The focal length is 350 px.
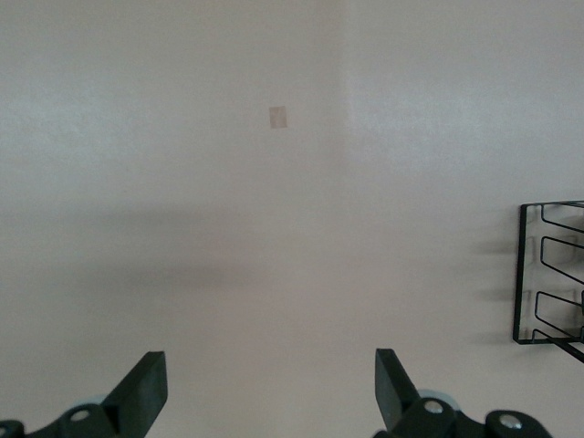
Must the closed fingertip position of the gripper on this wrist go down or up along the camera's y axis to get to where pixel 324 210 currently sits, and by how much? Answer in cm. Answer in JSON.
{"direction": "up", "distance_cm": 8.1}

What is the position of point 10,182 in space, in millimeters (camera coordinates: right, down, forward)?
(-423, -59, 521)

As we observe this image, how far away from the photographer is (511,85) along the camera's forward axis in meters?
0.503

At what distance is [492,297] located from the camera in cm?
55.5

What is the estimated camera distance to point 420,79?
0.501 m

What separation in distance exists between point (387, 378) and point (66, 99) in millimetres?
570

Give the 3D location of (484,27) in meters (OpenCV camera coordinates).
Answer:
(0.265, -0.273, 0.490)

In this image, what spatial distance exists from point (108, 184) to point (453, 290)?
55.3 centimetres

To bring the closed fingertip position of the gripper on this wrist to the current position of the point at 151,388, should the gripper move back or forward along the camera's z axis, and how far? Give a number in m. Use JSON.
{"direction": "back", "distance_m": 0.030}

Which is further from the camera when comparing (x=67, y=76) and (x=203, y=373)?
(x=203, y=373)

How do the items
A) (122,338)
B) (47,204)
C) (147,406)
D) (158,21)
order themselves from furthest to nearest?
(122,338) → (47,204) → (158,21) → (147,406)

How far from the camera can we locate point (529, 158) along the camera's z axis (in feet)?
1.707

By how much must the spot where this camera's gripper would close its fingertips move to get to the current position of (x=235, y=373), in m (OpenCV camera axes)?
(-0.086, 0.183, 0.409)

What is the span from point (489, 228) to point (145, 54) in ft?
1.856

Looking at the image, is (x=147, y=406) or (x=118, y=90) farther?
(x=118, y=90)

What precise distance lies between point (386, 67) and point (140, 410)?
0.506 metres

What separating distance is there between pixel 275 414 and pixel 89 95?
572 millimetres

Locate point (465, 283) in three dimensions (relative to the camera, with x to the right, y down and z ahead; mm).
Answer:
(268, 95, 551)

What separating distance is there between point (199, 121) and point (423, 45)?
13.23 inches

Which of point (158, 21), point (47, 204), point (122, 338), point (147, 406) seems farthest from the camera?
point (122, 338)

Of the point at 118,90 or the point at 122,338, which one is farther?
the point at 122,338

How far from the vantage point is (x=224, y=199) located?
52.7 cm

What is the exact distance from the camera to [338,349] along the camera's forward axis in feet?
1.864

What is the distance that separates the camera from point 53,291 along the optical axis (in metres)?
0.549

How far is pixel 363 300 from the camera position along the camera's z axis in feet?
1.820

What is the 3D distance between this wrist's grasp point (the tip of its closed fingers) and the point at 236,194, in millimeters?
384

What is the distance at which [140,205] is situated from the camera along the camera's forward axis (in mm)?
528
